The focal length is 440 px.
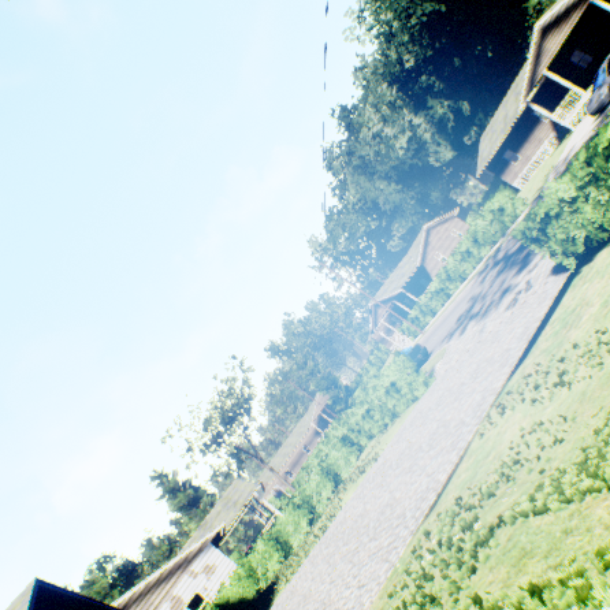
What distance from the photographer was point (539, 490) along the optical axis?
4.07 metres

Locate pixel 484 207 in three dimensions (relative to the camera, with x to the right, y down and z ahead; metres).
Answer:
(18.67, -10.05, 43.97)

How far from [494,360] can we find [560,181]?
4699mm

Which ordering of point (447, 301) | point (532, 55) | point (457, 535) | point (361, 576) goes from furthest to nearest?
1. point (447, 301)
2. point (532, 55)
3. point (361, 576)
4. point (457, 535)

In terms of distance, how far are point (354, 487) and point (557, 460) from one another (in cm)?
1386

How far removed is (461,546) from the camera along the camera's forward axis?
4686mm

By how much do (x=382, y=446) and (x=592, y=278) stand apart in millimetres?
12157

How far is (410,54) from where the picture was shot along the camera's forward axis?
5172 centimetres

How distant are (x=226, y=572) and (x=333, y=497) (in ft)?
34.2

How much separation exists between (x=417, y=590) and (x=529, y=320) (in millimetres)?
8073

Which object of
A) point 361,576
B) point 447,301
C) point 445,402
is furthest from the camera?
point 447,301

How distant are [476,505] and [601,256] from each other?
7.51 m

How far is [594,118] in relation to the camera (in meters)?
26.7

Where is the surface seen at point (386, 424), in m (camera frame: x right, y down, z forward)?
(4.84, 6.96, 25.21)

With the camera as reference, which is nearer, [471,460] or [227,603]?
[471,460]

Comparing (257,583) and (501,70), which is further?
(501,70)

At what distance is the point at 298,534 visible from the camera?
78.9ft

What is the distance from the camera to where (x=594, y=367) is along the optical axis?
581 centimetres

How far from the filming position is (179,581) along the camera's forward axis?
24714 mm

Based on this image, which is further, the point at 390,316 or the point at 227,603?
the point at 390,316

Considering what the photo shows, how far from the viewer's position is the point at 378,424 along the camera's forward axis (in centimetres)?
2410

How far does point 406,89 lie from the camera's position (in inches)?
2264

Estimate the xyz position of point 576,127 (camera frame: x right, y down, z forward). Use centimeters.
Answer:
(2117, -1373, 3273)
